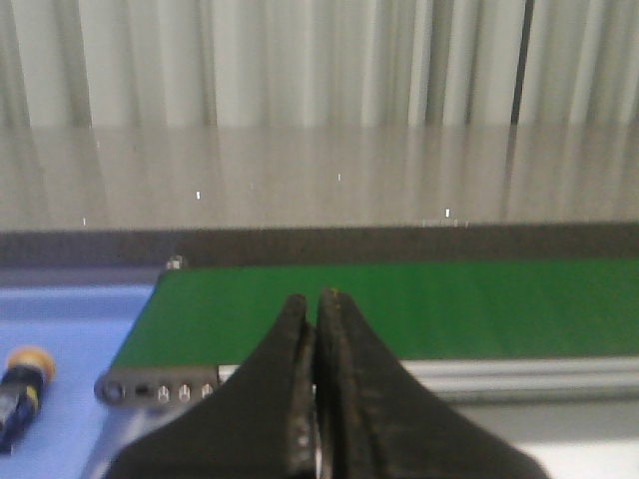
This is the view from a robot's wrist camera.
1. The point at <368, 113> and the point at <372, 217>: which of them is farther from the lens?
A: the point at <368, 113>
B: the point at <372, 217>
A
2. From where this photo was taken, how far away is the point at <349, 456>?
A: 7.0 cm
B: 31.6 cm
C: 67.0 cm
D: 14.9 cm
A
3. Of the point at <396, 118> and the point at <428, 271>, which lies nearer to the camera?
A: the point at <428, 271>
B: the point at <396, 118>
A
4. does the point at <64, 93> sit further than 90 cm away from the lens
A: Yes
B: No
A
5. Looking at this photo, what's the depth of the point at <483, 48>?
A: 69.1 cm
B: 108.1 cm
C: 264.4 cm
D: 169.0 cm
B
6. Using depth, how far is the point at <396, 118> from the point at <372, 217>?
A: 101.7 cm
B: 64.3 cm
B
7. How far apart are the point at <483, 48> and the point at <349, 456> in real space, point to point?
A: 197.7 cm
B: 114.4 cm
B
